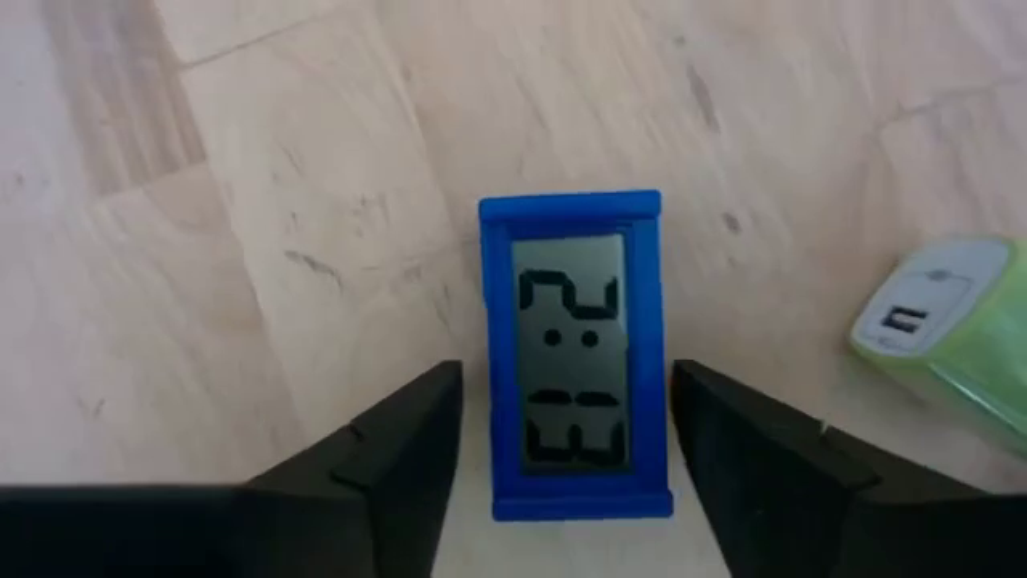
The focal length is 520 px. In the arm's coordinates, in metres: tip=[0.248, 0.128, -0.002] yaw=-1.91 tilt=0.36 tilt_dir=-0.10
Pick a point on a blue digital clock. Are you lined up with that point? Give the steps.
Blue digital clock: at (570, 354)
Spot straight below the gripper: (566, 377)
Error right in the picture: about 0.001 m
Error up in the picture: about 0.007 m
Picture right, in the arm's axes = (cos(yaw), sin(yaw)) = (cos(-1.91), sin(-1.91)) = (-0.333, -0.943)
Picture up, in the arm's axes = (-sin(yaw), cos(yaw)) = (0.943, -0.333)
Move = error right * picture right + error up * picture up = 0.001 * (-0.333, -0.943) + 0.007 * (0.943, -0.333) = (0.006, -0.003) m
New position = tip + move = (0.248, 0.128) + (0.006, -0.003) = (0.254, 0.125) m
Length of the move = sqrt(0.006^2 + (-0.003)^2) = 0.007 m
Lined up (within 0.02 m)? 0.007 < 0.02, so yes
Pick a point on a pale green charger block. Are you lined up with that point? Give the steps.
Pale green charger block: at (945, 329)
Spot straight below the gripper: (566, 377)
Error right in the picture: about 0.065 m
Error up in the picture: about 0.012 m
Picture right, in the arm's axes = (cos(yaw), sin(yaw)) = (cos(-1.91), sin(-1.91)) = (-0.333, -0.943)
Picture up, in the arm's axes = (-sin(yaw), cos(yaw)) = (0.943, -0.333)
Move = error right * picture right + error up * picture up = 0.065 * (-0.333, -0.943) + 0.012 * (0.943, -0.333) = (-0.010, -0.065) m
New position = tip + move = (0.248, 0.128) + (-0.010, -0.065) = (0.238, 0.063) m
Length of the move = sqrt((-0.010)^2 + (-0.065)^2) = 0.066 m
Lined up (within 0.02 m)? 0.066 >= 0.02, so no
